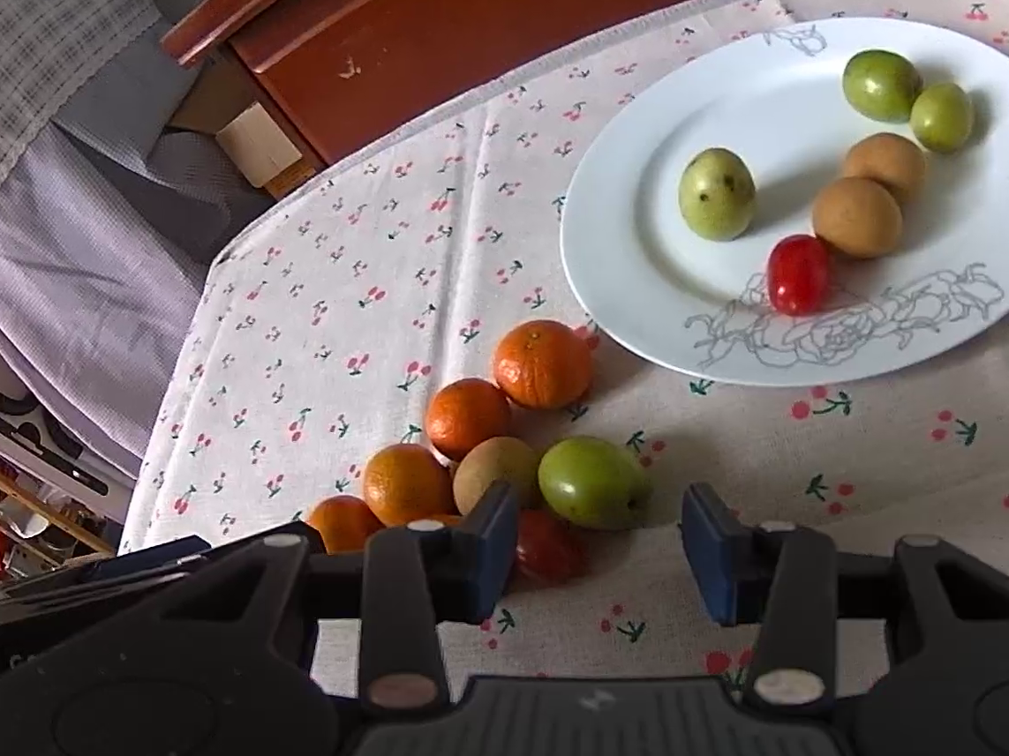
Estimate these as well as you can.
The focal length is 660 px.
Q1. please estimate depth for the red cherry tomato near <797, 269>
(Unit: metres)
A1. 0.19 metres

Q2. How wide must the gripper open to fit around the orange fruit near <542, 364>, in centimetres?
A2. 3 centimetres

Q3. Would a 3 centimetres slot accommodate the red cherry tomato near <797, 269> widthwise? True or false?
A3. True

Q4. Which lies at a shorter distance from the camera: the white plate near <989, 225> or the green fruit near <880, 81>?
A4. The white plate

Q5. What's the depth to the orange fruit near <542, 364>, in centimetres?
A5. 21 centimetres

